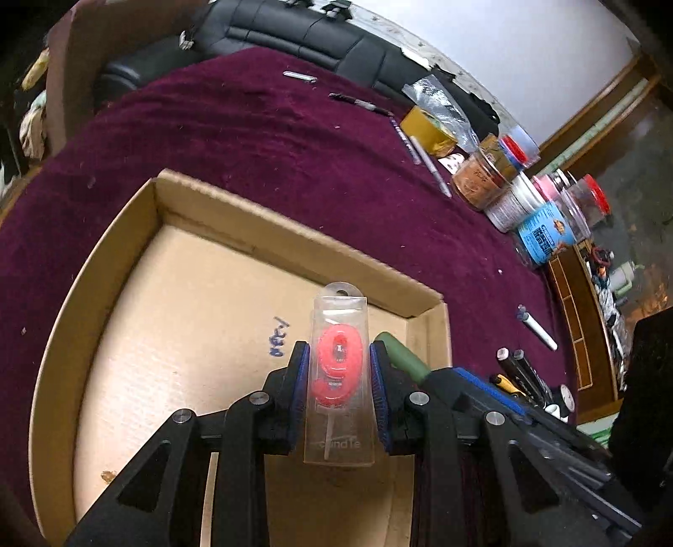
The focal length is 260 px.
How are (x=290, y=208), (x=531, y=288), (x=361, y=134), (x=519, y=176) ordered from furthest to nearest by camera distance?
(x=531, y=288), (x=519, y=176), (x=361, y=134), (x=290, y=208)

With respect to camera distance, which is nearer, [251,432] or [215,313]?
[251,432]

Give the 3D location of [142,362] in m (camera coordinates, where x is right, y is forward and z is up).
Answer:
(-0.093, 0.094, -0.037)

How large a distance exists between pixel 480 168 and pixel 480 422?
0.378 meters

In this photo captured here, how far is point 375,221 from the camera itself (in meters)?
0.225

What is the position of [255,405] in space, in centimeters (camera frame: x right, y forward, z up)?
(-2.6, 7.3, -3.8)

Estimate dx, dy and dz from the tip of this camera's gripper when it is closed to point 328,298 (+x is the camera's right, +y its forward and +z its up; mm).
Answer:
(-4, 2, 27)

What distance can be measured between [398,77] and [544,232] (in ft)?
3.527

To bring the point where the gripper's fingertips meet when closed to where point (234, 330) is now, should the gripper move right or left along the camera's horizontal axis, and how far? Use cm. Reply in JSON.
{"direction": "left", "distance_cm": 5.3}

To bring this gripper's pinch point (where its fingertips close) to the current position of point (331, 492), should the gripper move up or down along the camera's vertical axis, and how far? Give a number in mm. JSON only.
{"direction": "down", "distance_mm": 77}

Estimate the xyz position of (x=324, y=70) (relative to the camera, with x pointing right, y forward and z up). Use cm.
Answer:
(-2.5, 38.1, 42.1)

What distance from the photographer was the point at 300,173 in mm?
206

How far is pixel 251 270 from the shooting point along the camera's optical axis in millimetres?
143

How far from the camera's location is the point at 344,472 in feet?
0.376

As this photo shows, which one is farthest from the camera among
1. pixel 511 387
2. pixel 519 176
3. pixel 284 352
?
pixel 519 176

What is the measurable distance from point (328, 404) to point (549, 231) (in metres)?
0.472

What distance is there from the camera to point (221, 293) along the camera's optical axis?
0.425 ft

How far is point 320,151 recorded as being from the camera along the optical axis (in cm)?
23.4

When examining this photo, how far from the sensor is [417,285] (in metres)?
0.155

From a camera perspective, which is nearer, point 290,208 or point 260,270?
point 260,270

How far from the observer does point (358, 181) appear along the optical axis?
9.49 inches

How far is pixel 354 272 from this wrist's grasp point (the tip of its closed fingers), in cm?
4.7

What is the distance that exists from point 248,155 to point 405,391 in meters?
0.203

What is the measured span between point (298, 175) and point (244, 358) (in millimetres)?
155

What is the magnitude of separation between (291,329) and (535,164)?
176.2 cm

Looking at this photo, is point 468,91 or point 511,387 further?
point 468,91

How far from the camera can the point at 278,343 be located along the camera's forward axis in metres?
0.133
